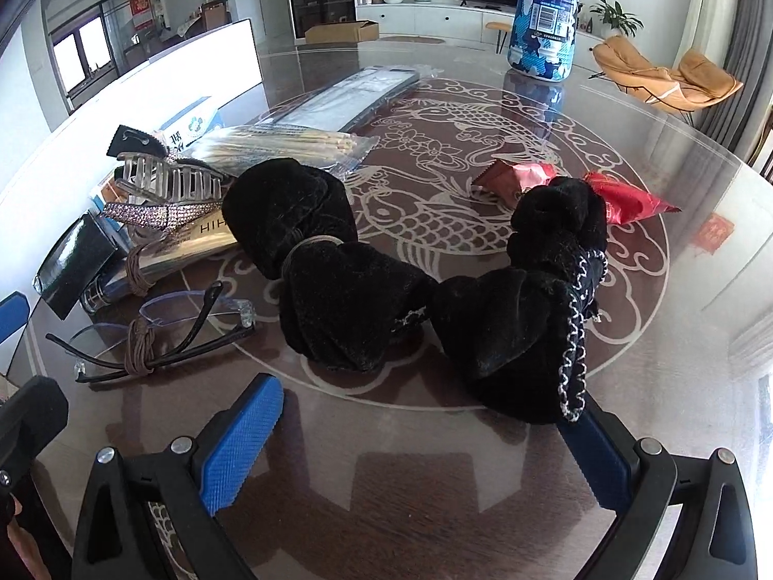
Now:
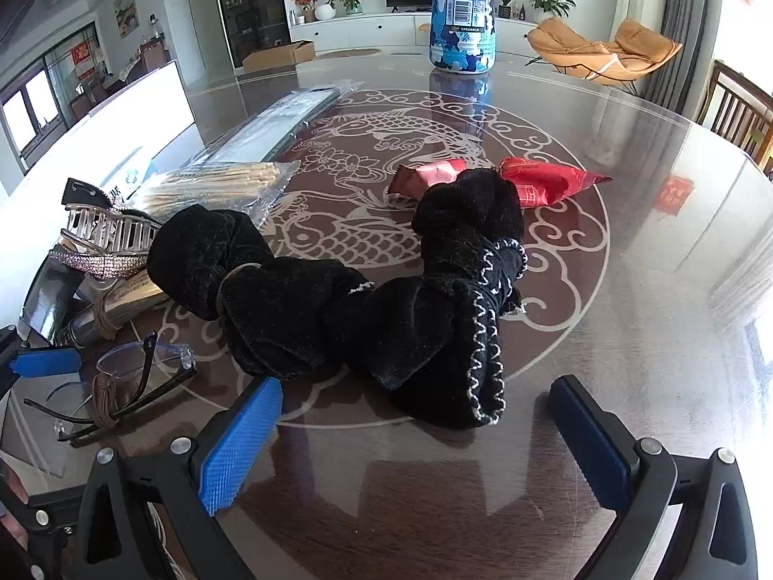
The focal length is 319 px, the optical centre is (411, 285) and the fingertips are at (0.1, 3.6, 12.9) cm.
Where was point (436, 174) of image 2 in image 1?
[528, 174]
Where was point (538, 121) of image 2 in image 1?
[608, 139]
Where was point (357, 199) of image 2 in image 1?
[440, 184]
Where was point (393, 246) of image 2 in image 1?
[476, 236]
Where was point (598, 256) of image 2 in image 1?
[658, 281]
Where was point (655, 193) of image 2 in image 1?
[696, 228]
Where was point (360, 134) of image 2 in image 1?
[442, 121]
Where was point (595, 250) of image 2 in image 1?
[656, 274]
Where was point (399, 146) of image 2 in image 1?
[481, 139]
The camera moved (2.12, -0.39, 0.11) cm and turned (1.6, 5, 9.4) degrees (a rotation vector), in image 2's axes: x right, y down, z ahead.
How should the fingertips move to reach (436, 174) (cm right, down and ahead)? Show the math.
In image 1: (528, 174)
Lens distortion: too large to triangulate
Estimated depth ≈ 14.7 cm
Right of the camera ≈ 1.2 cm
Down from the camera ≈ -5.4 cm
From the fingertips = (right, down, depth) - fingertips = (1.2, -5.4, 14.7) - (0.1, 3.6, 12.9) = (1.1, -9.0, 1.8) cm
Between the fingers? no
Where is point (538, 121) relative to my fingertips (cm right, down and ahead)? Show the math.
In image 1: (608, 139)
Lens distortion: too large to triangulate
Estimated depth ≈ 21.8 cm
Right of the camera ≈ 10.3 cm
Down from the camera ≈ -13.2 cm
From the fingertips = (right, down, depth) - fingertips = (10.3, -13.2, 21.8) - (0.1, 3.6, 12.9) = (10.2, -16.8, 8.9) cm
Between the fingers? no
